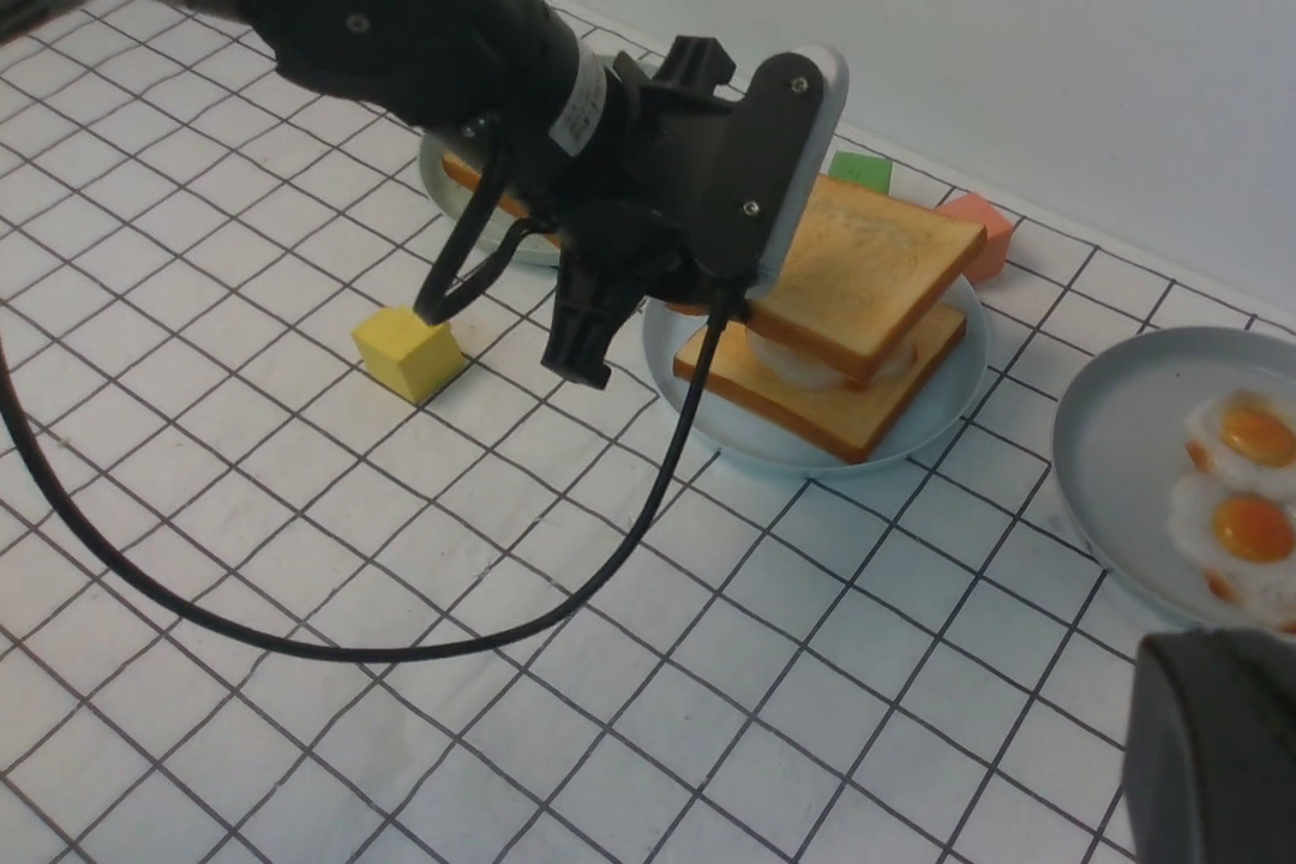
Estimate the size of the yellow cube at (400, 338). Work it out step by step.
Physical size ≈ 5.1 cm
Opposite edges: (379, 309), (439, 390)
Size in pixels = √((439 − 379)² + (390 − 309)²) = 101 px
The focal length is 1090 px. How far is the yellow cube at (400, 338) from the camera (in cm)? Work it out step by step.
Distance from the camera = focal length × physical size ÷ size in pixels = 1090 × 5.1 ÷ 101 = 55.0 cm
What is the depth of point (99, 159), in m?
0.698
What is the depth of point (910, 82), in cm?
68.9
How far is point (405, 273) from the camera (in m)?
0.640
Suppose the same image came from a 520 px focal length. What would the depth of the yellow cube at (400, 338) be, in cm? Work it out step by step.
Distance from the camera = focal length × physical size ÷ size in pixels = 520 × 5.1 ÷ 101 = 26.3 cm
